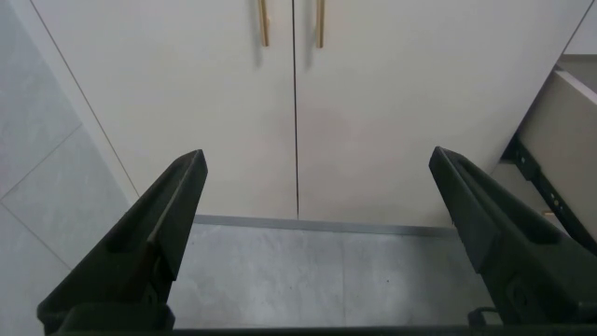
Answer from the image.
1. I need to know: is point (8,72) nearer the camera than point (452,235) is?
Yes.
2. Where in the image can you see the floor? If something is missing from the image, reply "skip".
(309,271)
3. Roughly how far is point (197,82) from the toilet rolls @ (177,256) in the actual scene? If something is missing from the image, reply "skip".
skip
4. Point to the cabinet doors, then give the depth in mm. If something is missing from the image, reply "skip".
(298,103), 567 mm
5. What depth would a depth sensor at the camera report for point (265,177)?
716 mm.
